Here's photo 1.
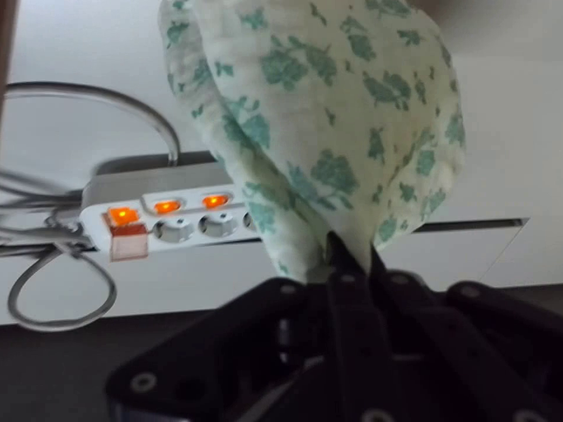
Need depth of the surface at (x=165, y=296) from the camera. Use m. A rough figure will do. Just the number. 0.58
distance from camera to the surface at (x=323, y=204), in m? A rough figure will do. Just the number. 0.15
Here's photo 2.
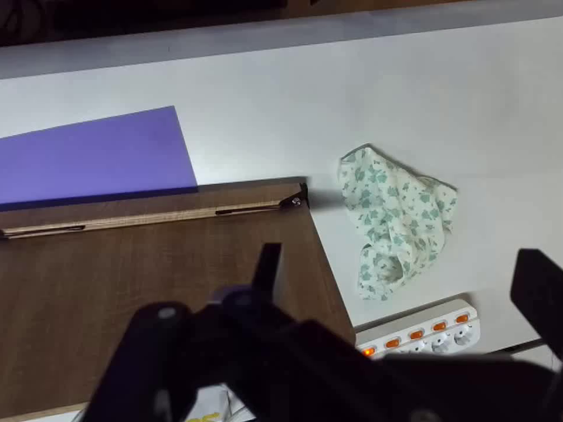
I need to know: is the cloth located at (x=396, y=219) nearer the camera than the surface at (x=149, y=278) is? no
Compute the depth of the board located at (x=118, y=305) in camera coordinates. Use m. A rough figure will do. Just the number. 0.46
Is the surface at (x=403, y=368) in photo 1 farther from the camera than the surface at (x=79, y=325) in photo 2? no
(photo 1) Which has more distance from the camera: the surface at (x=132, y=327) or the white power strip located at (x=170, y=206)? surface at (x=132, y=327)
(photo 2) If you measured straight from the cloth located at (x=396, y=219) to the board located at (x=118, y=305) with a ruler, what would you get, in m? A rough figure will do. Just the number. 0.37
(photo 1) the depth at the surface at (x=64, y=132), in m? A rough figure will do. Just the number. 0.35
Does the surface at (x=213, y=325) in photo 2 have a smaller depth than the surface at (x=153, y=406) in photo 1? no
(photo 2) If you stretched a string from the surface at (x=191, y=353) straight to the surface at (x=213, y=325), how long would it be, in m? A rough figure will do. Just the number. 0.01
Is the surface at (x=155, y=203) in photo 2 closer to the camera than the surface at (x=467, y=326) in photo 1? no
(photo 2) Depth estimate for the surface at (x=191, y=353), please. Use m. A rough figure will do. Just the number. 0.11
